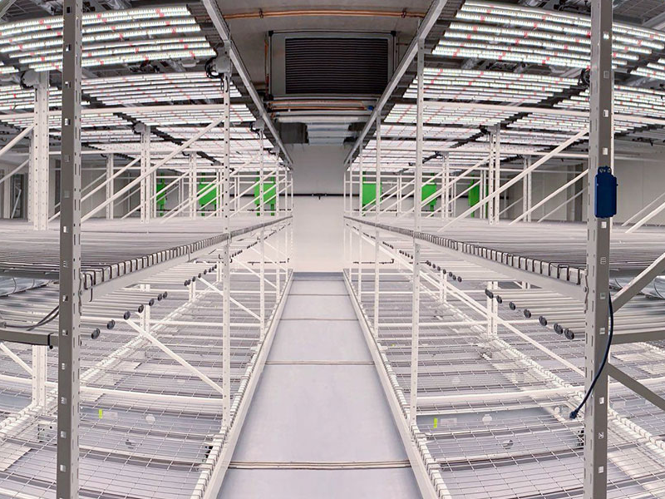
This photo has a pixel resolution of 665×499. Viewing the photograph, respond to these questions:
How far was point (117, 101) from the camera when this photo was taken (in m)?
3.60

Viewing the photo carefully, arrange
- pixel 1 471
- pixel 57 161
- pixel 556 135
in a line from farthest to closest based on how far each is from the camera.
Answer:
pixel 57 161 → pixel 556 135 → pixel 1 471

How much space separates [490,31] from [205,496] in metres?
2.92

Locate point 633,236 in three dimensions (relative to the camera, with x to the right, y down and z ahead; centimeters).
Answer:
(200, -9, 298)

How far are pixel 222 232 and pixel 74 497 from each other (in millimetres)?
2146

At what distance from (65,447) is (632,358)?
4832 mm

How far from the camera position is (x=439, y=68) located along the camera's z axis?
3.09 meters

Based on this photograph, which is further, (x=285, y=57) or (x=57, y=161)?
(x=57, y=161)

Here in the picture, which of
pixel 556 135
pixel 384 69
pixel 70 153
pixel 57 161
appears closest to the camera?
pixel 70 153

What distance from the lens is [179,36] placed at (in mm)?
2682

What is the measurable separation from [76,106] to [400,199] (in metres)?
6.91

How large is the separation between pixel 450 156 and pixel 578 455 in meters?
5.42

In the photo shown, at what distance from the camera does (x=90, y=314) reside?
1.47 metres

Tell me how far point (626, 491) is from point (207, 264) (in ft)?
10.6

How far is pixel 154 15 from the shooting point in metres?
2.31

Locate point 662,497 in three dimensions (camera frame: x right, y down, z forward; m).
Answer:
(1.79, 1.35, 2.44)

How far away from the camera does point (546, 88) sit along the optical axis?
3.27 meters

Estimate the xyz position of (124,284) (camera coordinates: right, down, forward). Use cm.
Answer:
(-67, 11, 143)

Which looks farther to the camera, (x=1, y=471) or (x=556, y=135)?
(x=556, y=135)

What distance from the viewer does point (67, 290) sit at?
111cm

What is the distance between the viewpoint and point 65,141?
3.58 feet

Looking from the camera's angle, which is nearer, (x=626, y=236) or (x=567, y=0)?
(x=626, y=236)

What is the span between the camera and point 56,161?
8150 millimetres
